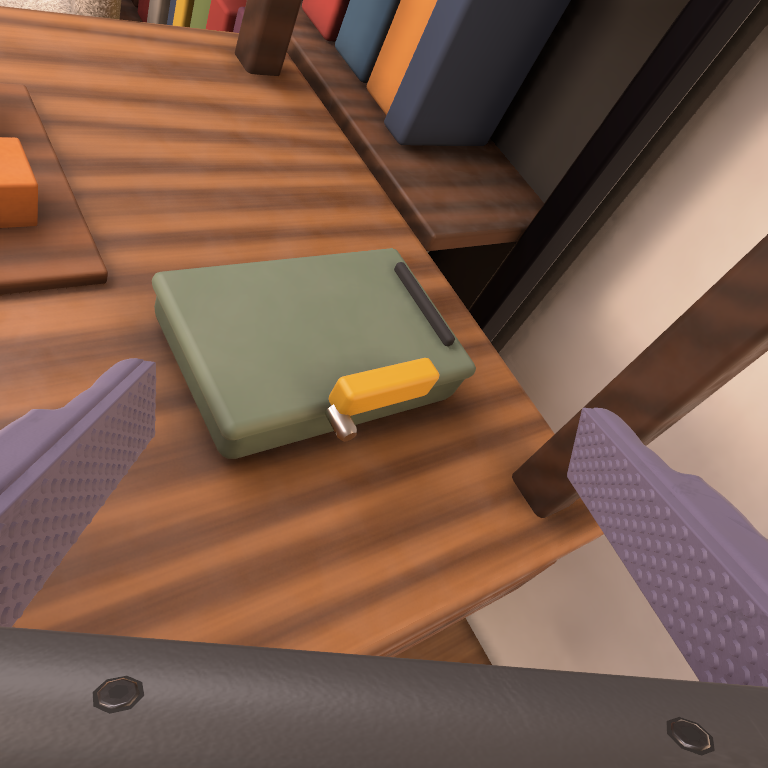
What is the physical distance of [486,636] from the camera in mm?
1417

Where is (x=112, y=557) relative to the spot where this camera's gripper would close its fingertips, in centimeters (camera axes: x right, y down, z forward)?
(-17.6, 10.4, 24.1)

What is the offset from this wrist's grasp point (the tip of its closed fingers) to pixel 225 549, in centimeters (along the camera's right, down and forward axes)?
(-10.9, 10.7, 27.4)

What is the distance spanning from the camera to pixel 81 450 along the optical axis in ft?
0.476

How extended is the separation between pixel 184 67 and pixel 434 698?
2.925 feet

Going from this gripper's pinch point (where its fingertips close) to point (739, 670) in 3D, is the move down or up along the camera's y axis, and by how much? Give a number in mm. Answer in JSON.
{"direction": "down", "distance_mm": 39}

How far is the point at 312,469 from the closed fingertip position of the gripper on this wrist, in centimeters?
35.1

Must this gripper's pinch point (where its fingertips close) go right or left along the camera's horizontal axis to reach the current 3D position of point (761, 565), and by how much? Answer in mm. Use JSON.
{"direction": "right", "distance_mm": 75}

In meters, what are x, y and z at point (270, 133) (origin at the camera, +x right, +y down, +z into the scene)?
(-0.136, -0.299, 0.807)

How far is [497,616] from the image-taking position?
1.376 meters

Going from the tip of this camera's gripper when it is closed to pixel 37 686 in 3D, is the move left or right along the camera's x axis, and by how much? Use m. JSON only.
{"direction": "left", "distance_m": 0.029}

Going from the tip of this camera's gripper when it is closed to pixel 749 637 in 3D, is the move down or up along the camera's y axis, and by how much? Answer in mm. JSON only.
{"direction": "down", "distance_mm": 33}

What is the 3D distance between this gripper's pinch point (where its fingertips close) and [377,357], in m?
0.367

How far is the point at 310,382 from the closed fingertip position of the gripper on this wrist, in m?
0.325

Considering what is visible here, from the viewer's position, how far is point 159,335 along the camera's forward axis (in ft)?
1.870

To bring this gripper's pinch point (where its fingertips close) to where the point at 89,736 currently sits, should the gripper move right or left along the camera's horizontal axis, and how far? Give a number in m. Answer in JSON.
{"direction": "left", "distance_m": 0.022}

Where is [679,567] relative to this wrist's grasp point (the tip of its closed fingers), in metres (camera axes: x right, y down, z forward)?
(0.066, 0.027, -0.067)

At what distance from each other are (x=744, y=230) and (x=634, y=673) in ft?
2.394

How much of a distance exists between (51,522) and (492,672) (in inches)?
3.80

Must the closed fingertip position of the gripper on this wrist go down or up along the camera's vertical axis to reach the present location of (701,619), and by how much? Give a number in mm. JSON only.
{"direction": "down", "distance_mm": 35}
